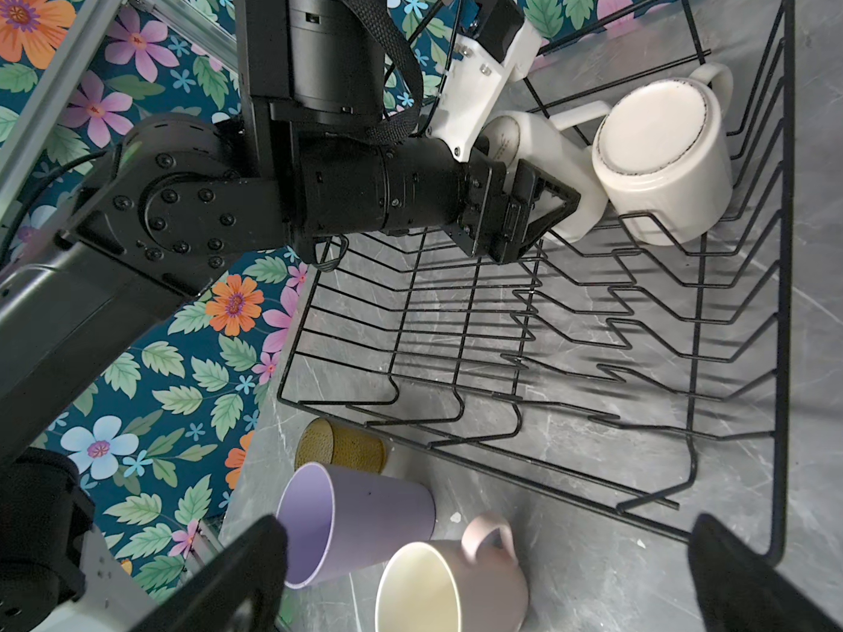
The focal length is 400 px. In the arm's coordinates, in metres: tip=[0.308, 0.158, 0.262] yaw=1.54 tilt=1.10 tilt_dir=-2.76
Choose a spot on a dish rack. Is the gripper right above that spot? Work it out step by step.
Dish rack: at (586, 369)
Going straight down, the gripper lands at: (711, 540)
Gap right in the picture: about -0.069 m
Gap up in the picture: about 0.124 m
Picture right, in the arm's axes = (cos(yaw), sin(yaw)) = (cos(1.54), sin(1.54)) = (0.031, 1.000)
Picture up, in the arm's axes = (-sin(yaw), cos(yaw)) = (-1.000, 0.031)
Move = gap right * picture right + gap up * picture up = -0.069 * (0.031, 1.000) + 0.124 * (-1.000, 0.031) = (-0.126, -0.065) m
New position = tip + move = (0.308, 0.158) + (-0.126, -0.065) = (0.182, 0.093) m
Distance to move = sqrt((-0.126)^2 + (-0.065)^2) = 0.142 m
Lined up (within 0.02 m)? 0.142 >= 0.02, so no
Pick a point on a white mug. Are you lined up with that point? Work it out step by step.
White mug: at (437, 610)
Going straight down, the gripper lands at: (711, 540)
Gap right in the picture: about -0.199 m
Gap up in the picture: about -0.048 m
Picture right, in the arm's axes = (cos(yaw), sin(yaw)) = (cos(1.54), sin(1.54)) = (0.031, 1.000)
Picture up, in the arm's axes = (-sin(yaw), cos(yaw)) = (-1.000, 0.031)
Move = gap right * picture right + gap up * picture up = -0.199 * (0.031, 1.000) + (-0.048) * (-1.000, 0.031) = (0.042, -0.200) m
New position = tip + move = (0.308, 0.158) + (0.042, -0.200) = (0.350, -0.042) m
Distance to move = sqrt(0.042^2 + (-0.200)^2) = 0.204 m
Lined up (within 0.02 m)? 0.204 >= 0.02, so no
